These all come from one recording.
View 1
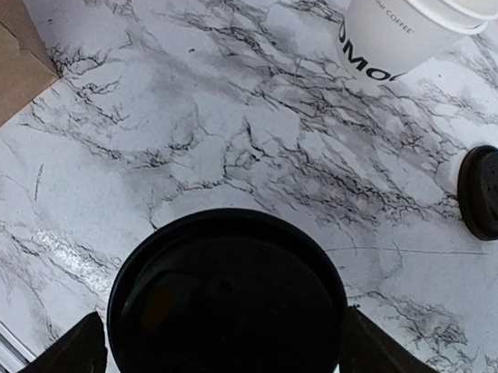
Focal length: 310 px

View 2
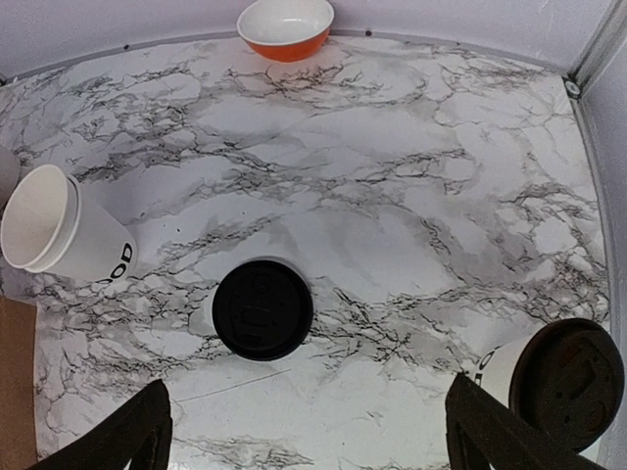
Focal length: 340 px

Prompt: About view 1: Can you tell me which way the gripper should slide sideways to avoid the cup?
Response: Left.

